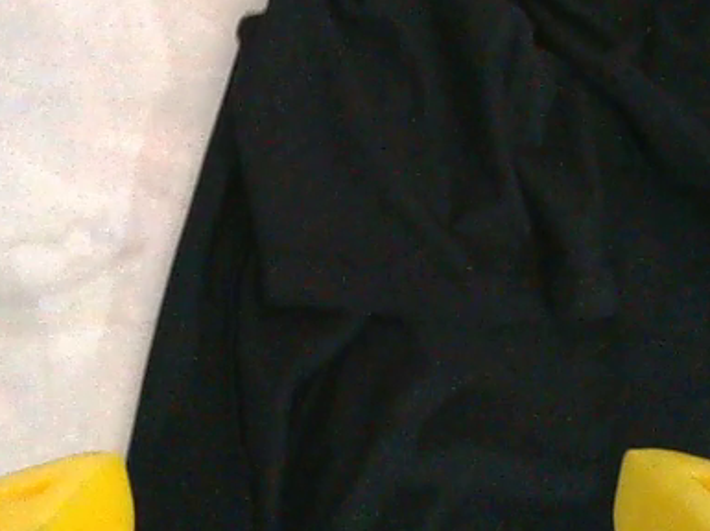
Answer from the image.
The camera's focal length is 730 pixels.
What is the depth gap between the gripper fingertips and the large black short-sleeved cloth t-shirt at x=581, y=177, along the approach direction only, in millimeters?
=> 263
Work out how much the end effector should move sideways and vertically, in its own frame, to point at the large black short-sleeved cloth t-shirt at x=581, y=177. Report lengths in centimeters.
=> 10.6 right, 6.8 down
